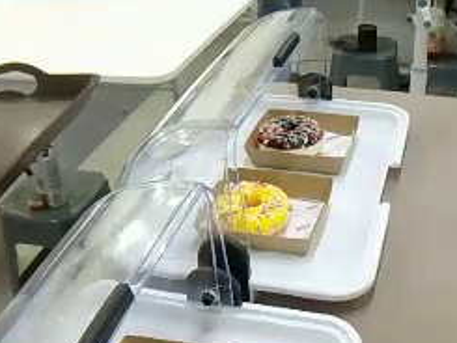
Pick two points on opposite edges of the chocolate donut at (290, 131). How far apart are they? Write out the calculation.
Physical span ≈ 9.2 cm
Edges: (258, 133), (323, 133)
Span in the image = 323 - 258 = 65 px
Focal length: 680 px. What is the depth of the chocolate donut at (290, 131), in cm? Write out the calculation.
Distance from the camera = focal length * physical span / span in the image = 680 * 9.2 / 65 = 96.2 cm
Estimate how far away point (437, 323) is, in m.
0.681
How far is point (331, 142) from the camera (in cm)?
97.0
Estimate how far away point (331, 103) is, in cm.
104.5
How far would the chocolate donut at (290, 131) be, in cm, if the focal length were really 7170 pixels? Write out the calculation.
Distance from the camera = focal length * physical span / span in the image = 7170 * 9.2 / 65 = 1014.8 cm
